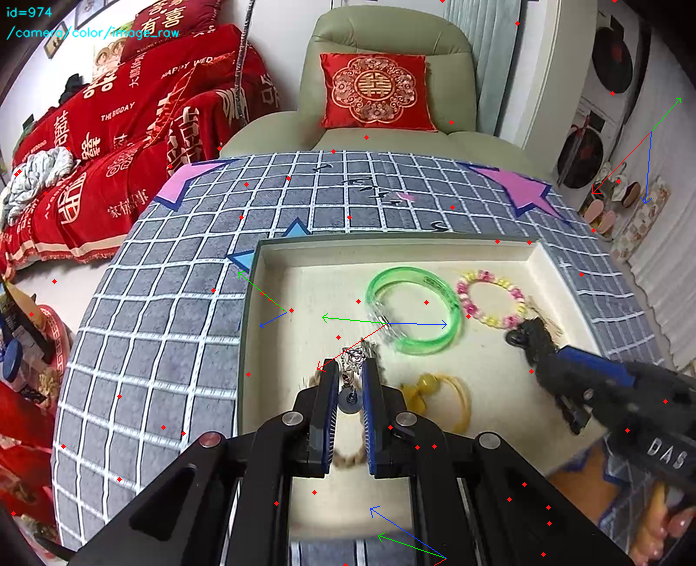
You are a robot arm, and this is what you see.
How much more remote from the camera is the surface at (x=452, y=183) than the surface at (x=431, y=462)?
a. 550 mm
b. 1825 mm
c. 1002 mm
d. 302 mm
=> d.
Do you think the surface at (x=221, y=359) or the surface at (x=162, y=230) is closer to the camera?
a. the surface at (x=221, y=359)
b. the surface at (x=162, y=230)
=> a.
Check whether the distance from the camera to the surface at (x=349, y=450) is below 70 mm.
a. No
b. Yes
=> a.
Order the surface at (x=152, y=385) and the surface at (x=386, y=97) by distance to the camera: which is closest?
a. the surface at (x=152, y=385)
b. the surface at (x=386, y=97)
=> a.
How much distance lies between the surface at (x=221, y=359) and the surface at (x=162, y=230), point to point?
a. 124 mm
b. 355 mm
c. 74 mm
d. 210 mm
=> d.
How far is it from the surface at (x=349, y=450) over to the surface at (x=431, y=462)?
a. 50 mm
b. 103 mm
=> b.
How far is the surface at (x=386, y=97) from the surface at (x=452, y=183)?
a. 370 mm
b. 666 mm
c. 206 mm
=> b.
